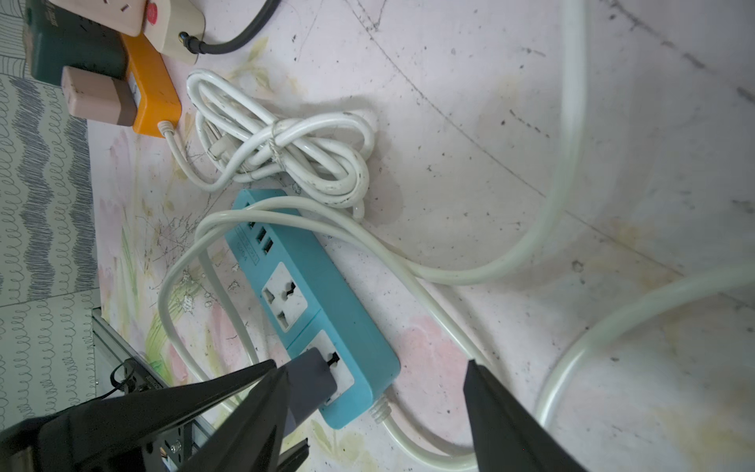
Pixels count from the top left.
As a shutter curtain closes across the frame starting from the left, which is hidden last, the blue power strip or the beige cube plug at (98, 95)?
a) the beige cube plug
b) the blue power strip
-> b
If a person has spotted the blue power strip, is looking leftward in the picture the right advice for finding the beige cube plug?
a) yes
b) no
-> a
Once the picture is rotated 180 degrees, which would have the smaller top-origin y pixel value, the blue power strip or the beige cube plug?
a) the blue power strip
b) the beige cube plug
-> a
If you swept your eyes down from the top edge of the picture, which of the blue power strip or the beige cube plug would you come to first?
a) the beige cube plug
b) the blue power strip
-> a
